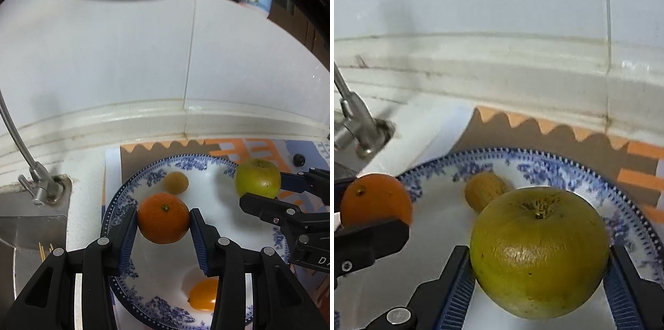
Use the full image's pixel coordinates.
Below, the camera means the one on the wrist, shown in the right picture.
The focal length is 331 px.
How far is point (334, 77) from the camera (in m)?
0.250
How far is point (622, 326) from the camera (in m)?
0.088
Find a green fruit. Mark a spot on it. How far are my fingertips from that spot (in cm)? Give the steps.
Where the fingertips would meet: at (541, 255), depth ≈ 12.9 cm
Green fruit: at (540, 251), depth ≈ 9.7 cm
Forward = object depth - fingertip depth = 9.7 - 12.9 = -3.2 cm
Right of the fingertips ≈ -0.1 cm
Down from the fingertips ≈ -1.0 cm
Straight-line distance = √(forward² + right² + down²) = √((-3.2)² + (-0.1)² + (-1.0)²) = 3.4 cm
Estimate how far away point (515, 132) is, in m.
0.254
